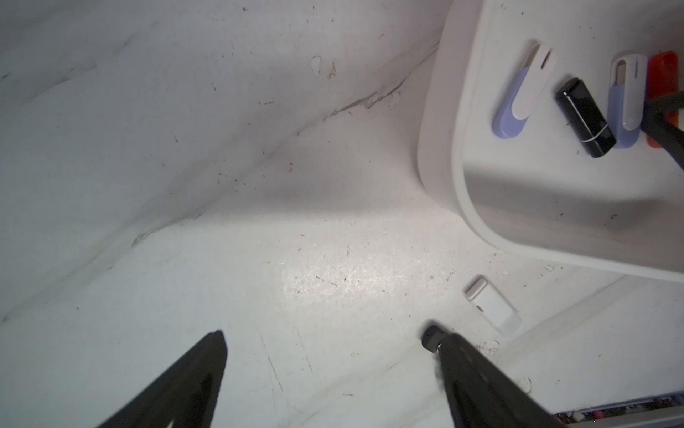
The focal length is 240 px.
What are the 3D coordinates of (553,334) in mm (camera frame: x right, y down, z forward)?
(192, 102, 213)

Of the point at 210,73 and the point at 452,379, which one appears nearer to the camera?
the point at 452,379

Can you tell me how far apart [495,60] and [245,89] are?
0.17 meters

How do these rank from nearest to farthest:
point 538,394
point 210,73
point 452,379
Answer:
point 452,379 → point 210,73 → point 538,394

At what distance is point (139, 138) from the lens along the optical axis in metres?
0.15

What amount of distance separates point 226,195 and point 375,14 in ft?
0.47

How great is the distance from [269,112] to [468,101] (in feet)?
0.37

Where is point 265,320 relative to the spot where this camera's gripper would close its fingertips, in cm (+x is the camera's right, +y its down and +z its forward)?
(-5.4, 2.6, 8.4)

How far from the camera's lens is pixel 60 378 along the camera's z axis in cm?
16.9

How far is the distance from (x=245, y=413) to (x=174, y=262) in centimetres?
12.7

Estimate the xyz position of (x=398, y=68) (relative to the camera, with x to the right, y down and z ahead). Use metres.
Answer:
(0.040, -0.088, 0.159)

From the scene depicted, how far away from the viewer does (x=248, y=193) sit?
16.2cm

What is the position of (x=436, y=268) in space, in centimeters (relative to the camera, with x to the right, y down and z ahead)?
(7.7, 4.2, 18.8)

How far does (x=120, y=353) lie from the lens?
171mm

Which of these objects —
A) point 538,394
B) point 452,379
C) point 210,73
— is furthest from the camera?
point 538,394

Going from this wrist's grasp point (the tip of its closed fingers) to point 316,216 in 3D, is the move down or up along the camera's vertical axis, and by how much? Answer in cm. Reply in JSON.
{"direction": "up", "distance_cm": 4.7}

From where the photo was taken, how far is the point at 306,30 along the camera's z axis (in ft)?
0.49

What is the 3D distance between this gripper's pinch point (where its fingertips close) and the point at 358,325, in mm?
101

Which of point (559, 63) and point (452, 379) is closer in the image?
point (452, 379)

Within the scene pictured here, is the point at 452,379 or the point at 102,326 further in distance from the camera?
the point at 102,326

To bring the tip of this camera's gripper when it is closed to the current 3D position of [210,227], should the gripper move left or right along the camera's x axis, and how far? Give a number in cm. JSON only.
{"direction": "left", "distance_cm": 8.6}

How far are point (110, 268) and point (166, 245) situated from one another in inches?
1.54

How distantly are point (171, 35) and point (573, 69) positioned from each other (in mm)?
267

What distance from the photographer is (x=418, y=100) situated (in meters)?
0.16

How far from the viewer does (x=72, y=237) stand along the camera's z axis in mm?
154

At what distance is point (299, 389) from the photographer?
192 mm

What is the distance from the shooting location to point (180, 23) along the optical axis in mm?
140
